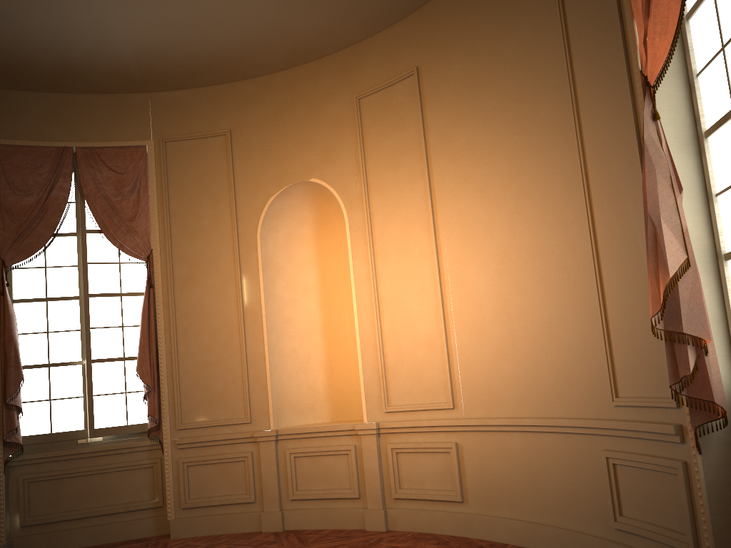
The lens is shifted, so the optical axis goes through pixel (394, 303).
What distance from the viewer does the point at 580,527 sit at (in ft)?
13.1

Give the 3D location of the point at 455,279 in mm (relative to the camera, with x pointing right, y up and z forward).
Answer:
(476, 186, 4939)

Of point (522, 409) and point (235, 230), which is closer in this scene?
point (522, 409)

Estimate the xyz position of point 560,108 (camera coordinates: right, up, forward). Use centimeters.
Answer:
(105, 123, 400)

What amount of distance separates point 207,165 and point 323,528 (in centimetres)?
357

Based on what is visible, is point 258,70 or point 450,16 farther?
point 258,70

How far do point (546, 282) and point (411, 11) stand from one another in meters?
2.69

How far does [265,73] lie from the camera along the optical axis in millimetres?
6082

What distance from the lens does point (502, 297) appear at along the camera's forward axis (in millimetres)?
4571

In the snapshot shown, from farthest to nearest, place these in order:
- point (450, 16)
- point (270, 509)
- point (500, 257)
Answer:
point (270, 509) → point (450, 16) → point (500, 257)

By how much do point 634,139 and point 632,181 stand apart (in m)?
0.22

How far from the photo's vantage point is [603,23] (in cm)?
355

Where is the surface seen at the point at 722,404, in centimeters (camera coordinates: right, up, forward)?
(151, -47, 292)

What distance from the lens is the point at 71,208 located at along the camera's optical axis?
6.14 m

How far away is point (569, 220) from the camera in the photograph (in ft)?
13.1

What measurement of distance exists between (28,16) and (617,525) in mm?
5513

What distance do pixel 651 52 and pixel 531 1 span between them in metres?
1.42

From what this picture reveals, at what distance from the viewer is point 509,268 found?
14.8ft

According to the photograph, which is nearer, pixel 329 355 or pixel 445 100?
pixel 445 100

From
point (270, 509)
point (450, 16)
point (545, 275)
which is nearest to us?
point (545, 275)

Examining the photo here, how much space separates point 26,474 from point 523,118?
17.3 ft

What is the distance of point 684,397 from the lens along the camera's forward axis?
3.08 m

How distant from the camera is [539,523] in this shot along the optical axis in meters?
4.32
